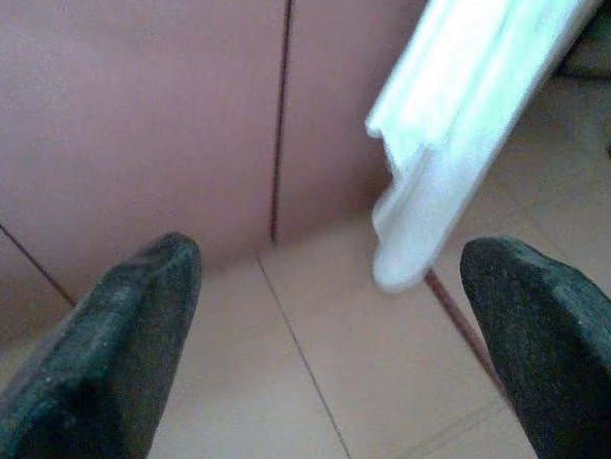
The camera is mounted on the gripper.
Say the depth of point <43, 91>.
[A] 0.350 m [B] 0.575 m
A

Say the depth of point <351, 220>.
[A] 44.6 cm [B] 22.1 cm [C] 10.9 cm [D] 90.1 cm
D

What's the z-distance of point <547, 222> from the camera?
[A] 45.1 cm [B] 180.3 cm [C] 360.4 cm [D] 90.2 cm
D

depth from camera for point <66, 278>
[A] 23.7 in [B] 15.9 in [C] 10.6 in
A

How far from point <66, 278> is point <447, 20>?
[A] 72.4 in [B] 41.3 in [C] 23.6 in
C

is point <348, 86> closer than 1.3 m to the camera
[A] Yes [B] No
A

